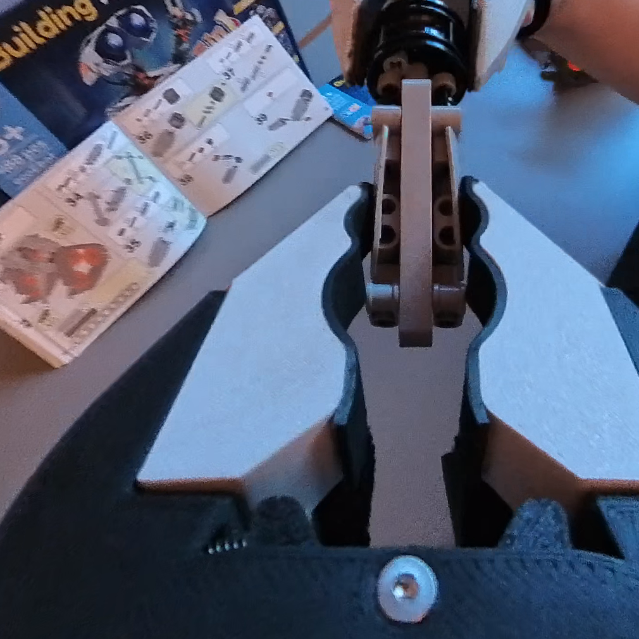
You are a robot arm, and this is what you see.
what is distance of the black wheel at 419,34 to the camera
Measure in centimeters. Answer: Estimated at 12.8cm.
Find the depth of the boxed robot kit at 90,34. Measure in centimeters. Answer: I'd say 43.7cm.
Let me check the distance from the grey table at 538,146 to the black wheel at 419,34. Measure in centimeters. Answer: 35.5cm
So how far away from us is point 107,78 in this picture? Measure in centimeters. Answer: It's about 46.3cm away.
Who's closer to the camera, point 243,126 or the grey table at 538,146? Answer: The grey table at 538,146 is closer.
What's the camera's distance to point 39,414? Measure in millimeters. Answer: It's roughly 496mm from the lens.
